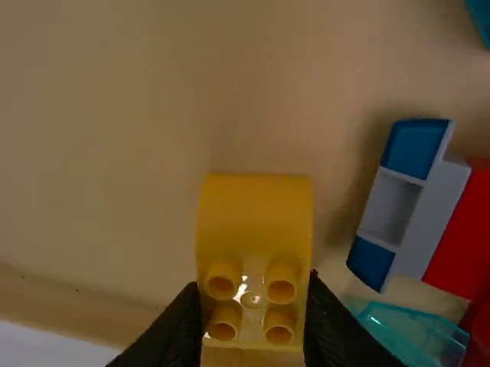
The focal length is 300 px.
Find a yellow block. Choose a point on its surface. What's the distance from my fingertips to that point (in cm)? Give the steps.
Where the fingertips would meet: at (253, 294), depth ≈ 9.5 cm
Yellow block: at (254, 215), depth ≈ 8.2 cm
Forward = object depth - fingertip depth = 8.2 - 9.5 = -1.3 cm
Right of the fingertips ≈ 0.0 cm
Down from the fingertips ≈ -2.7 cm
Straight-line distance = √(forward² + right² + down²) = √((-1.3)² + 0.0² + (-2.7)²) = 3.0 cm
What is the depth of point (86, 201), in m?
0.10
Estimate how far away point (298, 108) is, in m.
0.09
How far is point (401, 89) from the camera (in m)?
0.08
